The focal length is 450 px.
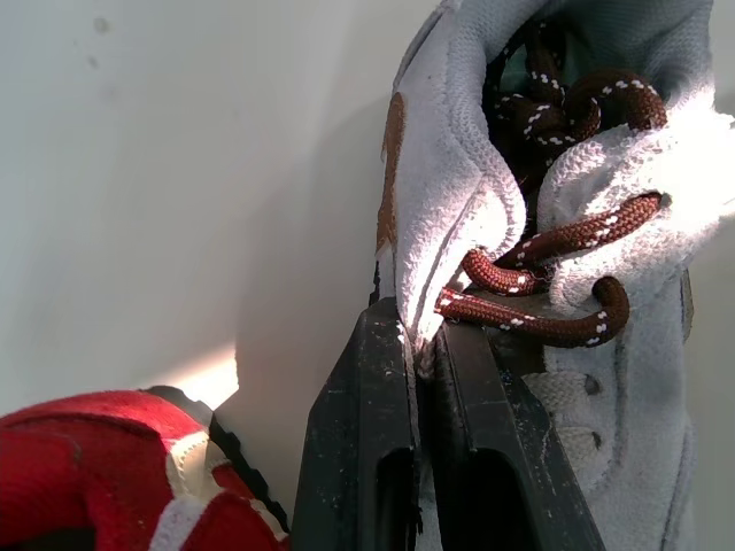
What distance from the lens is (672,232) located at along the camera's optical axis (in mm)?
76

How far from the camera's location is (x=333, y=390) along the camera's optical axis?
6.9 cm

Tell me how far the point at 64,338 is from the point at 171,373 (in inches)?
1.36

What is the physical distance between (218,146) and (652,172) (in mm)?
114

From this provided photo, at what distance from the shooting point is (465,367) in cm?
7.1

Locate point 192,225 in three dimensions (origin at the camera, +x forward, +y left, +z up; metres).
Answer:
(0.135, 0.052, 0.015)

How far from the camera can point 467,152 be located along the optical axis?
0.081 m

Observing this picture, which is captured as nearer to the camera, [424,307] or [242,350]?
[424,307]

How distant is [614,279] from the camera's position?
7.7 cm

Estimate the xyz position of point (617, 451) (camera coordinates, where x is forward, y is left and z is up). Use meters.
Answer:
(0.083, -0.046, -0.033)

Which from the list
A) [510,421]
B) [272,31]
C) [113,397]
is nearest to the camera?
[510,421]

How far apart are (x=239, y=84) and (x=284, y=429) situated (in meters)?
0.104

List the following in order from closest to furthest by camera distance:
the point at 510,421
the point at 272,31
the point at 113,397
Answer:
the point at 510,421, the point at 113,397, the point at 272,31

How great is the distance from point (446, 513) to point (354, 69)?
0.122 meters

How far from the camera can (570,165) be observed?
82 millimetres

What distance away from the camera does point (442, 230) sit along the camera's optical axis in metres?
0.081

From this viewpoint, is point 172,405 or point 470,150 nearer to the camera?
point 470,150

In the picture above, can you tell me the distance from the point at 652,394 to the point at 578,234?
0.034m

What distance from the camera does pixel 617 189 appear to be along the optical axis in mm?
77

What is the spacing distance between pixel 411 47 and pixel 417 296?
61mm

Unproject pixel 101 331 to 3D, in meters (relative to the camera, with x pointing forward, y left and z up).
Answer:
(0.132, 0.077, -0.016)

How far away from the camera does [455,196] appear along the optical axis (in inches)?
3.17
